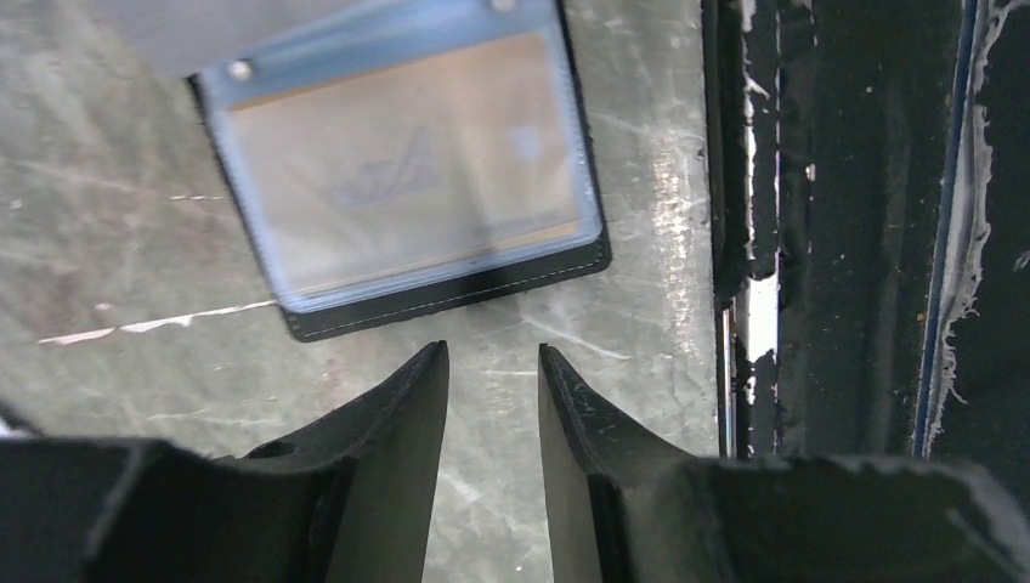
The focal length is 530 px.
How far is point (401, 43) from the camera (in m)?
0.134
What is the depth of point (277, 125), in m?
0.139
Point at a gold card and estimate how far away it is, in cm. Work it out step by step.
Location: (409, 160)
Edges: (257, 203), (563, 130)
Apparent size = √((563 − 257)² + (203 − 130)²) = 315 px
Actual size ≈ 8.7 cm
Depth = focal length × actual size ÷ apparent size = 530 × 8.7 ÷ 315 = 14.6 cm
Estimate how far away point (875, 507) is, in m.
0.032
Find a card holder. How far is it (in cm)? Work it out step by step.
Location: (395, 120)
Edges: (235, 197), (581, 112)
Apparent size = √((581 − 235)² + (197 − 112)²) = 356 px
Actual size ≈ 9.9 cm
Depth = focal length × actual size ÷ apparent size = 530 × 9.9 ÷ 356 = 14.7 cm
